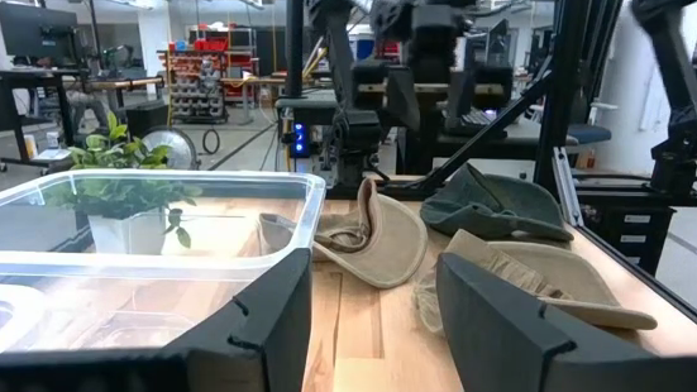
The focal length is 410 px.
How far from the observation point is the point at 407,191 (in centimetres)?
69.2

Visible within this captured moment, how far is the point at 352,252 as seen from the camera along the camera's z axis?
463 mm

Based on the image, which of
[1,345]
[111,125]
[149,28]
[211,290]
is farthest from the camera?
[149,28]

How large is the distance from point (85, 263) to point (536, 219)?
1.715 ft

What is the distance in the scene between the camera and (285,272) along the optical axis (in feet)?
0.291

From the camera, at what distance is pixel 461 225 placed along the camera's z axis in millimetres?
545

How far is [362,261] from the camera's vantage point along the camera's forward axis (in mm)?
443

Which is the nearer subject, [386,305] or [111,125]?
[386,305]

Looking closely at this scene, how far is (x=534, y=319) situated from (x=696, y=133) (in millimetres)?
846

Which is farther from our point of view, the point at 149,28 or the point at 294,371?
the point at 149,28

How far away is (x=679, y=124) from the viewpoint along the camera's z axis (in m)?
0.704

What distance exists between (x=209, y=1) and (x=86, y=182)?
4.517 m

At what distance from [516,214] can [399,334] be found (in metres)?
0.308

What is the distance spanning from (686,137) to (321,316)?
28.61 inches

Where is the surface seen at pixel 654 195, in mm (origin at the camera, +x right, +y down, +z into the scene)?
(567, -1, 758)

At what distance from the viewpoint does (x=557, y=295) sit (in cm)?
37.7

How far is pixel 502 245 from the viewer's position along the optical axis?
46.4 cm

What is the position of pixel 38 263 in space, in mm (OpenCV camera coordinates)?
(-167, 37, 216)

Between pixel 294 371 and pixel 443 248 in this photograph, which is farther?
pixel 443 248

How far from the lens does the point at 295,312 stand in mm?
79

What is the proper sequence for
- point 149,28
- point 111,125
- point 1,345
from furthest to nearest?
point 149,28, point 111,125, point 1,345

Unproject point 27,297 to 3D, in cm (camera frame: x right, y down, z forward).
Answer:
(-14.7, 4.7, 18.4)

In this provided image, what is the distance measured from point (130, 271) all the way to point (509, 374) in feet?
0.649
